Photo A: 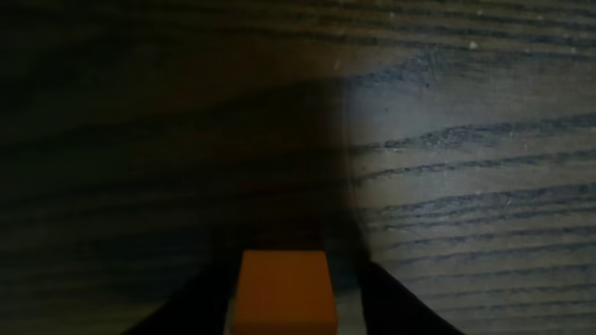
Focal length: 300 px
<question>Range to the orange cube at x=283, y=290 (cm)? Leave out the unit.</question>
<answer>8.0</answer>
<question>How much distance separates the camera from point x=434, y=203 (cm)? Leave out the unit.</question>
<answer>8.9</answer>
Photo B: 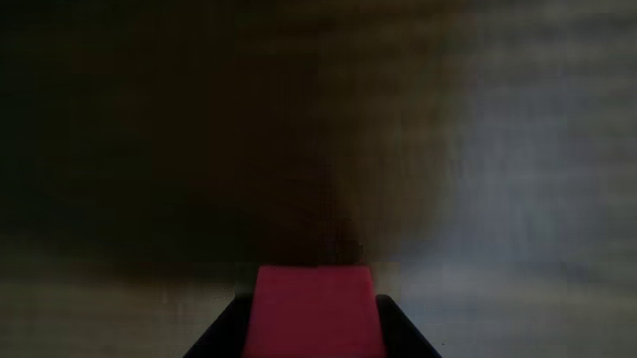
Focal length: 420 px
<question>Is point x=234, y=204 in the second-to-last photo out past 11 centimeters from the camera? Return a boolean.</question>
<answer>false</answer>
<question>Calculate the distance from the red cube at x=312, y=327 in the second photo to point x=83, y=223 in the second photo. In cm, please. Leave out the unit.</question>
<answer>6.2</answer>
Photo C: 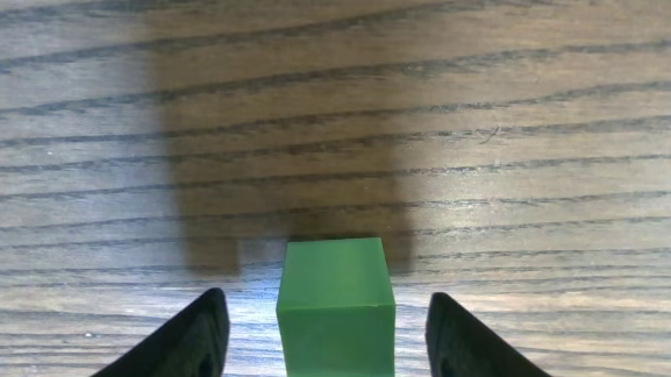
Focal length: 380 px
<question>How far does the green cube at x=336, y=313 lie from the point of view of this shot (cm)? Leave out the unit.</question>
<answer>8.1</answer>
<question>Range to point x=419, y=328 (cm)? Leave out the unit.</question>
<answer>12.0</answer>
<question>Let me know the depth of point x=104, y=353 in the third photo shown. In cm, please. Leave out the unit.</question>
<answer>12.1</answer>
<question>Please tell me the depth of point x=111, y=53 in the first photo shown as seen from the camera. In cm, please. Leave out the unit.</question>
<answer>7.1</answer>
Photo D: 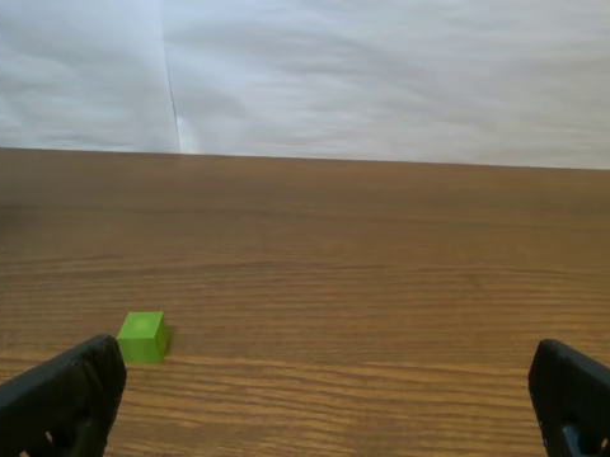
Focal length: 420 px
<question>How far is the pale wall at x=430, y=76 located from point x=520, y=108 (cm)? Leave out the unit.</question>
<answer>14.0</answer>
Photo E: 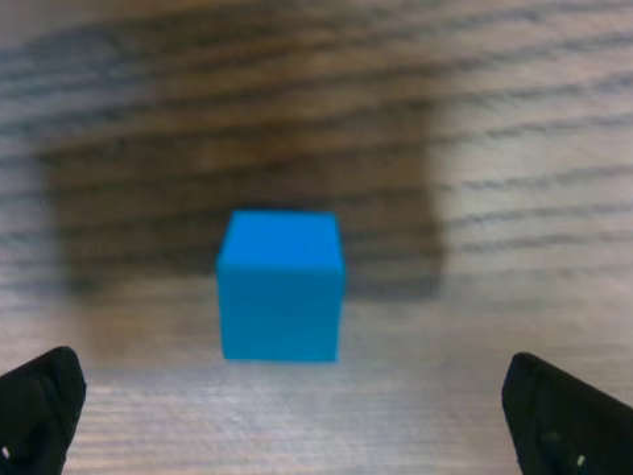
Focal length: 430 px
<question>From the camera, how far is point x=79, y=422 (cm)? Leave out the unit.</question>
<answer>13.8</answer>
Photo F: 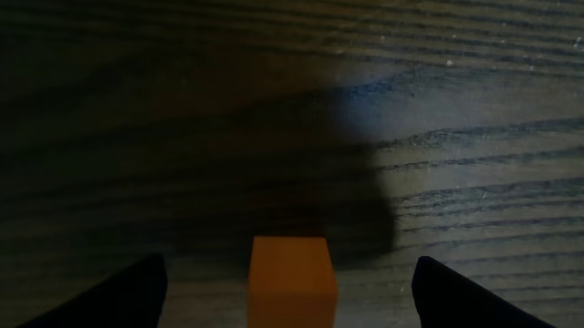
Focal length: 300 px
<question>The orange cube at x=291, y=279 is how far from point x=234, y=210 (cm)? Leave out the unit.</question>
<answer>3.0</answer>
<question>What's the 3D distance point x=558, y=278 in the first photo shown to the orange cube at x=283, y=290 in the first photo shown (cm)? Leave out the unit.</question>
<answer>9.5</answer>
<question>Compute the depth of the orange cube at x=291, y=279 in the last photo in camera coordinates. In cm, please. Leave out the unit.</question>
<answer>8.8</answer>
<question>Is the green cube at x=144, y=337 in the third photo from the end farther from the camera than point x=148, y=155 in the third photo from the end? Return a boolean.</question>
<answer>false</answer>
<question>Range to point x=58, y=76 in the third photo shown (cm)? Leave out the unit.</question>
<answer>8.9</answer>
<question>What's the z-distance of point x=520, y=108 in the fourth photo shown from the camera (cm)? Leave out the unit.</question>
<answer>57.8</answer>
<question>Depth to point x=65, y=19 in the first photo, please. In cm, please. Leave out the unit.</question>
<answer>6.8</answer>
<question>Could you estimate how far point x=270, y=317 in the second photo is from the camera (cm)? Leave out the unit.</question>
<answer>8.1</answer>
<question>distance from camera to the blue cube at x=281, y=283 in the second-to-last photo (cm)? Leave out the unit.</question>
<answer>8.8</answer>
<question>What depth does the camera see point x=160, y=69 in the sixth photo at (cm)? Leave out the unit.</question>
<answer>8.5</answer>
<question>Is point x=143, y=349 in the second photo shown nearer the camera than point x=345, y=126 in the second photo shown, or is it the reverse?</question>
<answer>point x=345, y=126 in the second photo shown</answer>
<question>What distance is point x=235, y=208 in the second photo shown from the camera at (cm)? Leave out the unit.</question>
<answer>10.0</answer>
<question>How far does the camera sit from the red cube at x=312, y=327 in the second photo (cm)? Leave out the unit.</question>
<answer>7.9</answer>
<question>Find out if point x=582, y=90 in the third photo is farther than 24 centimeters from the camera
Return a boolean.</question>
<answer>false</answer>
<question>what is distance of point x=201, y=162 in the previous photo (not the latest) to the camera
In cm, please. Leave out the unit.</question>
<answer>10.2</answer>
